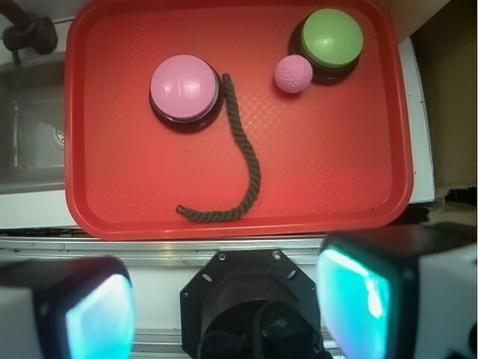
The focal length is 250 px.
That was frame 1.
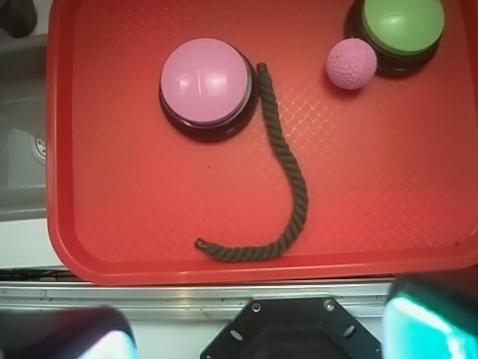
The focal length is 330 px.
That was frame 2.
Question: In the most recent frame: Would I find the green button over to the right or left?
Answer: Right

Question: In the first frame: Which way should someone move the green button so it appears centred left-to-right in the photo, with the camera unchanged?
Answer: Left

